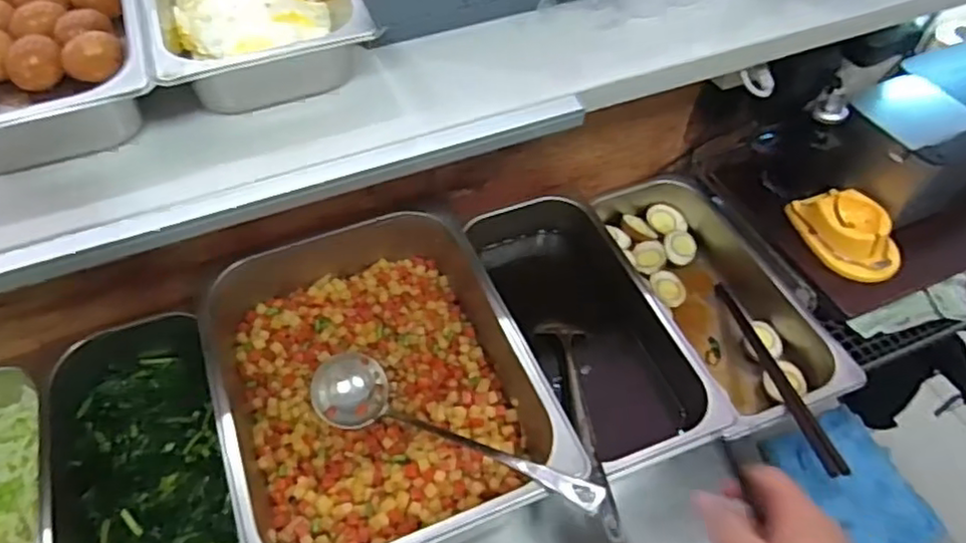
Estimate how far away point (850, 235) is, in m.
0.681
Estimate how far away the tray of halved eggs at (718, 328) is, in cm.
75.4
